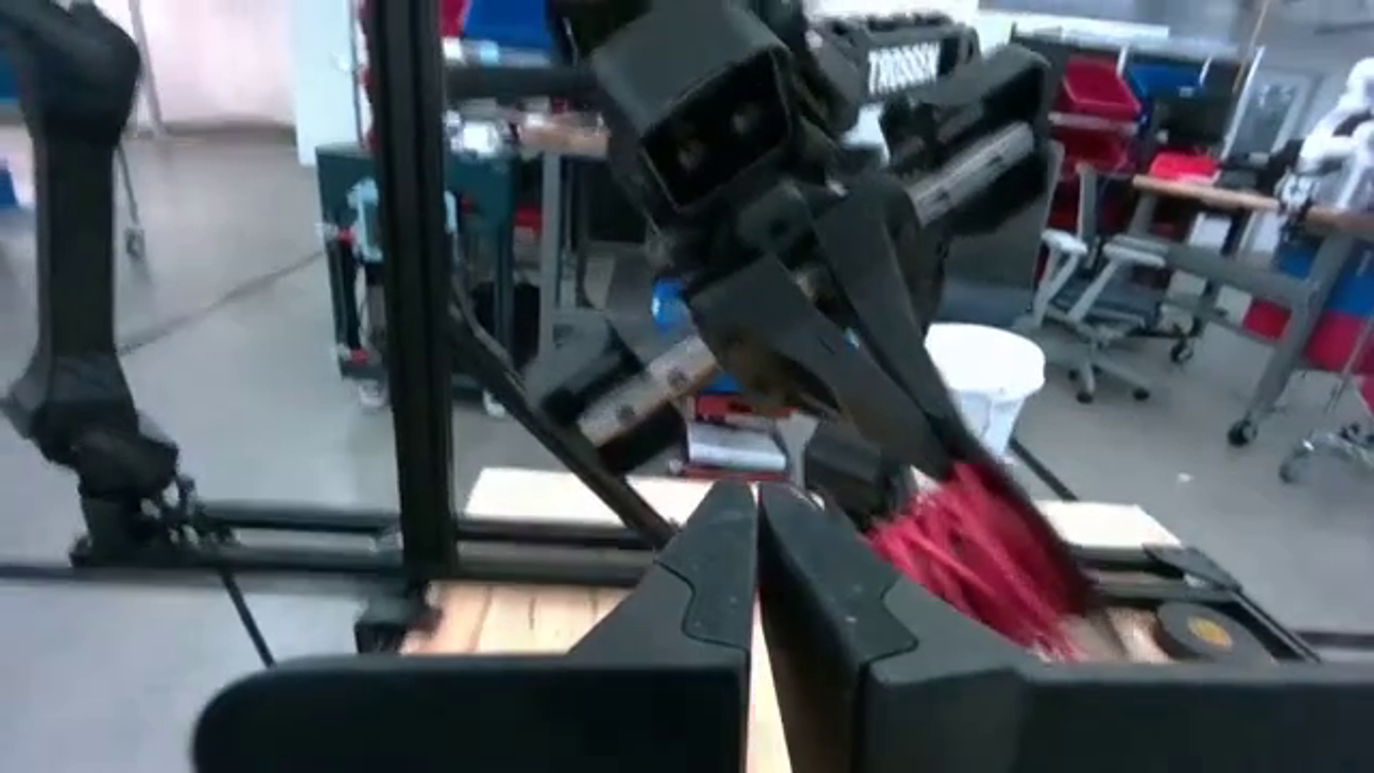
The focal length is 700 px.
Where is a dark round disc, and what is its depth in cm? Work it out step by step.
Position in the image: (1199, 634)
Edge pixels: (1156, 628), (1258, 640)
Size in pixels = √((1258 − 1156)² + (640 − 628)²) = 103 px
Actual size ≈ 8.6 cm
Depth = focal length × actual size ÷ size in pixels = 700 × 8.6 ÷ 103 = 58.4 cm
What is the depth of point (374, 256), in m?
2.165
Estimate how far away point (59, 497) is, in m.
1.811
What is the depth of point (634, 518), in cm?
56.7
